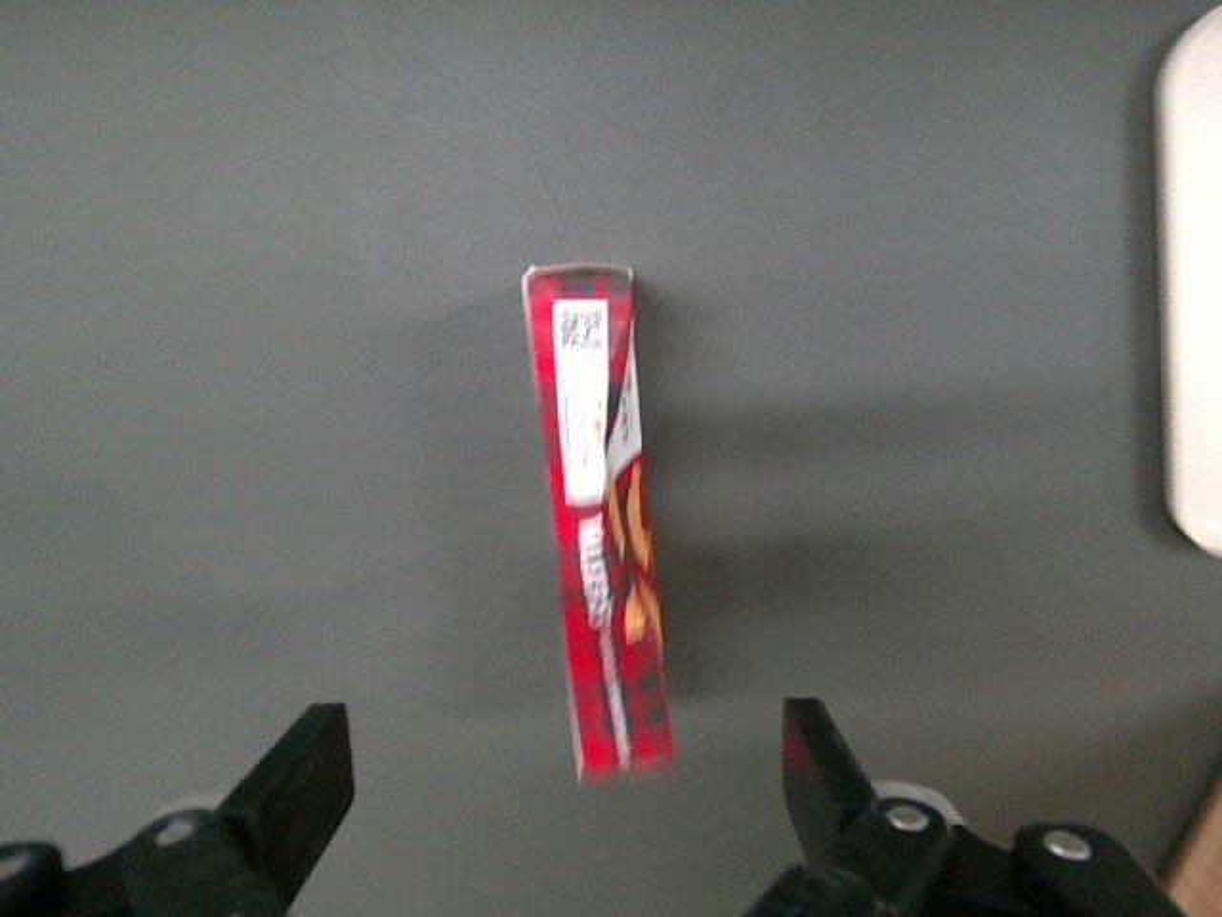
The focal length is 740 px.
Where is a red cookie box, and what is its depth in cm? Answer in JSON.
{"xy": [608, 526], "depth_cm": 29.6}
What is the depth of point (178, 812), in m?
0.11
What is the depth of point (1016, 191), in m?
0.35
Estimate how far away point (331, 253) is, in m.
0.36
